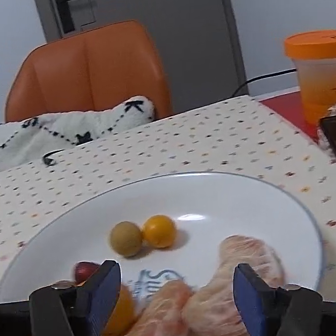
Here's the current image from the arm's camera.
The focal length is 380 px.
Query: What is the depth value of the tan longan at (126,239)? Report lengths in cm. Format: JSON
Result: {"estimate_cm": 27.6}
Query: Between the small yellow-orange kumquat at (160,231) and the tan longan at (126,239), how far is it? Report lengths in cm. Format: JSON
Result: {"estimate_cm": 2.6}
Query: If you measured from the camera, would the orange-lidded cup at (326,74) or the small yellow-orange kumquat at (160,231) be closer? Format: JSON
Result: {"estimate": "small yellow-orange kumquat"}
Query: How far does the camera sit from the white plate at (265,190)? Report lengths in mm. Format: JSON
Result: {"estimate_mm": 264}
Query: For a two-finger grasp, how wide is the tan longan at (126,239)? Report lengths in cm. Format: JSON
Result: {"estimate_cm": 2.6}
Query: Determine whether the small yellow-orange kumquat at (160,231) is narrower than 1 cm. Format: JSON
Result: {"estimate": false}
